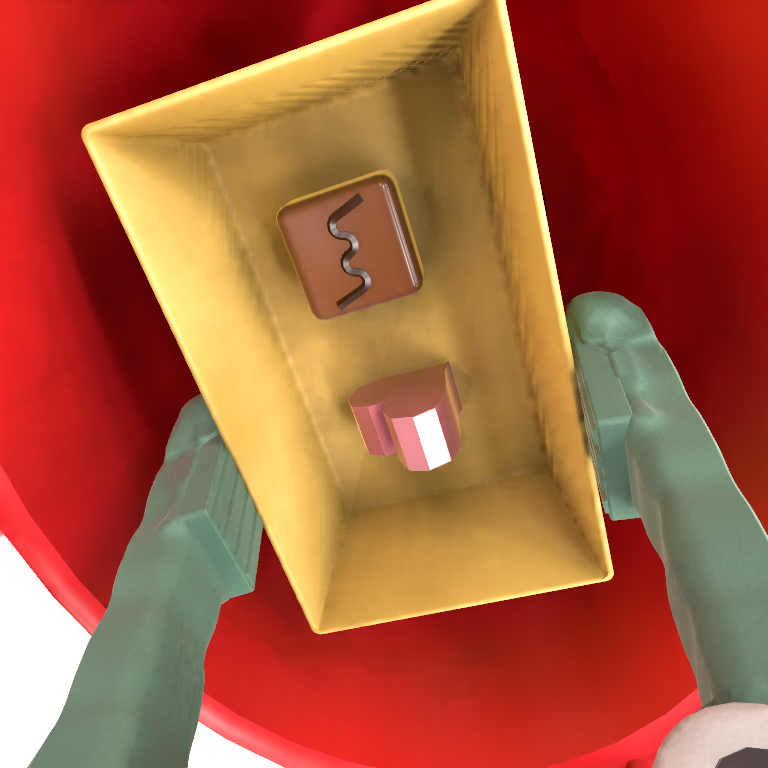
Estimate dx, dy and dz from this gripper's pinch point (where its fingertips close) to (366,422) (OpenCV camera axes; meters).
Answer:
(-0.009, 0.005, 0.007)

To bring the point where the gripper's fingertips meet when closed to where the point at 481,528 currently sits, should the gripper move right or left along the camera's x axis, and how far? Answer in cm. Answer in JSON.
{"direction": "right", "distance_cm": 2.0}

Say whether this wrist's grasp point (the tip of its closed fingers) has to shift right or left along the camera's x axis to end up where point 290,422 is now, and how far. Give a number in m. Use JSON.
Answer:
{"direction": "left", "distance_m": 0.028}

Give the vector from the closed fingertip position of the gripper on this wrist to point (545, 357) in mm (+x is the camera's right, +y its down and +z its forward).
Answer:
(28, -10, -11)

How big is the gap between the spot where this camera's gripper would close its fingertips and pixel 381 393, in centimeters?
1.0

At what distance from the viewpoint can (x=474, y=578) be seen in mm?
140

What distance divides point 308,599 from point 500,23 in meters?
0.12

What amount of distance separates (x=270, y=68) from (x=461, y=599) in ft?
0.37

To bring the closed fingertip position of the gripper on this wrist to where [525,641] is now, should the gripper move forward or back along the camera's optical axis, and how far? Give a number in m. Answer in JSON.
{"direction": "forward", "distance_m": 0.027}

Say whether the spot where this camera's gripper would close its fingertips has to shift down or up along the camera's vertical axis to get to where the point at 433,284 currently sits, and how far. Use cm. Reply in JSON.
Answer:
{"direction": "up", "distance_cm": 2.8}

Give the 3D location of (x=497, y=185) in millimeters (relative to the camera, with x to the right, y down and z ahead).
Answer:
(23, -40, 120)

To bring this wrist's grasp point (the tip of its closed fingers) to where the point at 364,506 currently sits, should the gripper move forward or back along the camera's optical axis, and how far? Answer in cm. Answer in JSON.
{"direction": "forward", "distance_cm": 3.6}

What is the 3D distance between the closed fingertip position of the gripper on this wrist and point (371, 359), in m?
0.02

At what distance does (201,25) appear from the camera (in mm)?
139

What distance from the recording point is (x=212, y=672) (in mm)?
136

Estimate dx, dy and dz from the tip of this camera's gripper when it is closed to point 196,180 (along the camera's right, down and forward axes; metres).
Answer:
(-0.045, -0.047, -0.008)

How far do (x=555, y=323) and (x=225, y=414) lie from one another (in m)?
0.07

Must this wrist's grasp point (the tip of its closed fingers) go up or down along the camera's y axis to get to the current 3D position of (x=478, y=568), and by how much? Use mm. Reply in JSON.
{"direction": "down", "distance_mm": 39}

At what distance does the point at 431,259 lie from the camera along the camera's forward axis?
5.56 inches

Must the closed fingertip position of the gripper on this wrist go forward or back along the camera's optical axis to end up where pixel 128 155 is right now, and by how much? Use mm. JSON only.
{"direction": "back", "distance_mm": 29}
